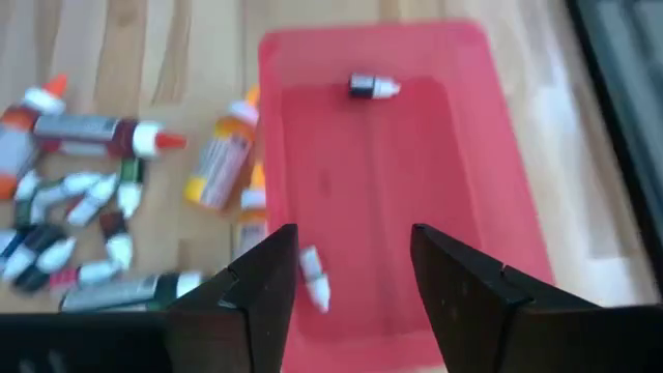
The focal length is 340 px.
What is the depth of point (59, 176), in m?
0.29
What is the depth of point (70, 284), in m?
0.26
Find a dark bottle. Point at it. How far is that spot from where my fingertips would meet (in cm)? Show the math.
Where the fingertips would meet: at (363, 243), depth ≈ 10.9 cm
Dark bottle: at (372, 85), depth ≈ 31.0 cm
Forward = object depth - fingertip depth = 31.0 - 10.9 = 20.1 cm
Right of the fingertips ≈ 2.8 cm
Down from the fingertips ≈ -11.0 cm
Straight-line distance = sqrt(forward^2 + right^2 + down^2) = sqrt(20.1^2 + 2.8^2 + (-11.0)^2) = 23.1 cm
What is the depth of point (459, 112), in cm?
32.5
